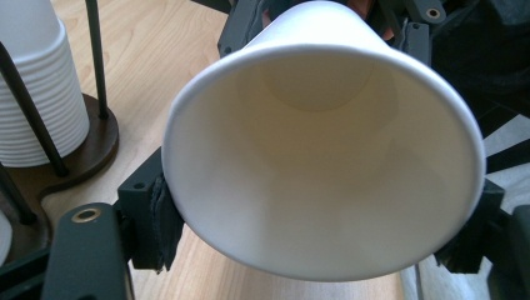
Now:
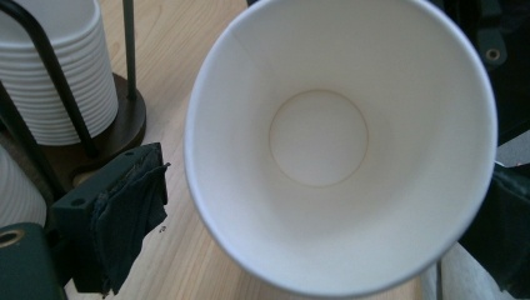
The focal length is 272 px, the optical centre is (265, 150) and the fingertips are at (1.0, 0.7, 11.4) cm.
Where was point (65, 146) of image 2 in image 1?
[32, 167]
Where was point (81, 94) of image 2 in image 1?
[48, 112]
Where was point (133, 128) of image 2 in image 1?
[105, 146]
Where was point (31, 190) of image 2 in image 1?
out of view
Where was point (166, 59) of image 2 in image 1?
[139, 79]
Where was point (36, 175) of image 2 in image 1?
[1, 198]
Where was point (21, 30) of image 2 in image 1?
out of view
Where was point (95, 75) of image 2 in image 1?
[63, 93]
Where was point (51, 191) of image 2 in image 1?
[18, 213]
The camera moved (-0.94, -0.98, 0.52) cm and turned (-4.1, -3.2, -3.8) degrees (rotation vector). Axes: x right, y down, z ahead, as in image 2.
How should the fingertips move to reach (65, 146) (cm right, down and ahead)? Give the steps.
In image 1: (32, 167)
Lens distortion: small, but the shift is too small to rely on once the turn is undone
Depth ≈ 19.8 cm
Right of the camera ≈ -14.7 cm
Down from the camera ≈ -0.2 cm
From the fingertips = (right, down, depth) - fingertips = (-14.7, -0.2, 19.8) - (1.0, 0.7, 11.4) = (-15.7, -0.9, 8.4) cm
Between the fingers? no
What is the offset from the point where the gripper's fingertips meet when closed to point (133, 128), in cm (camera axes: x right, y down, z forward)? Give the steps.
In image 1: (105, 146)
Lens distortion: small
Without the rotation = (105, 146) rotated by (4.1, 3.2, 3.8) degrees = (125, 117)
Parallax in y = 117 - 128 = -11 px
Pixels from centre = 117 - 150 = -33 px
Depth = (focal length · move down - pixels from centre · move ahead) / parallax = (272 · (-0.98) - (-33) · 0.52) / (-11) = (-266.56 - (-17.16)) / (-11) = -249.4 / (-11) = 22.7 cm
Right of the camera = (x - centre x) · depth / focal length = (133 - 265) · 22.7 / 272 = -11.0 cm
Down from the camera = (y - centre y) · depth / focal length = (128 - 150) · 22.7 / 272 = -1.8 cm
From the fingertips = (right, down, depth) - fingertips = (-11.0, -1.8, 22.7) - (1.0, 0.7, 11.4) = (-12.0, -2.5, 11.3) cm
Between the fingers? no
